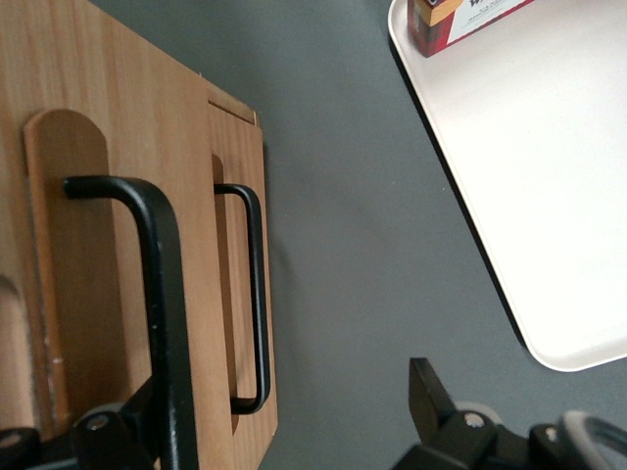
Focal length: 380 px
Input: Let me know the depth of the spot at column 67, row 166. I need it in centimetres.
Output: 13.4 cm
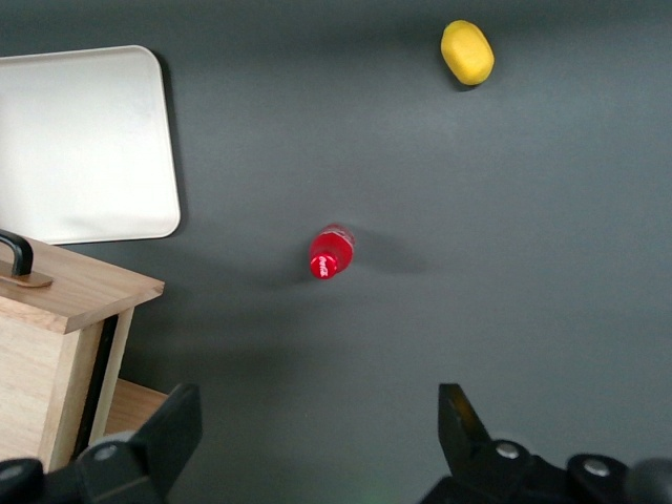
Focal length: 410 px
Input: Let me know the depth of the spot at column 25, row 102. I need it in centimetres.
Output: 58.6 cm
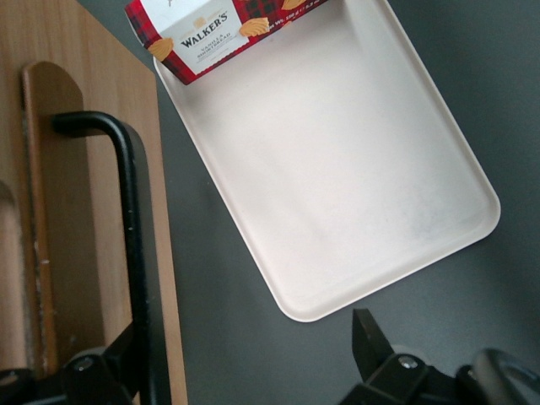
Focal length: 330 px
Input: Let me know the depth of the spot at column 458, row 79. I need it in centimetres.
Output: 36.4 cm
